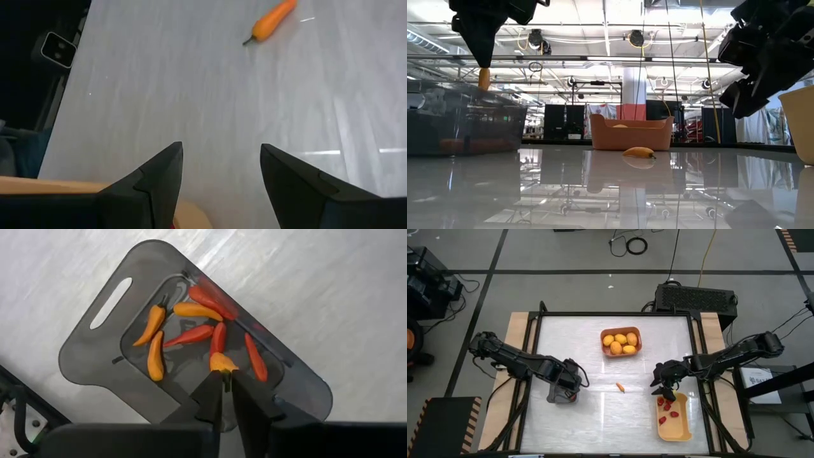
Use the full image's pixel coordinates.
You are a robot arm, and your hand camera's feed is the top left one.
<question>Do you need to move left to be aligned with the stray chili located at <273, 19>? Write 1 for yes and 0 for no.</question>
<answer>0</answer>
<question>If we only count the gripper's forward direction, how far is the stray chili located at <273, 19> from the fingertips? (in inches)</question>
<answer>4.6 inches</answer>
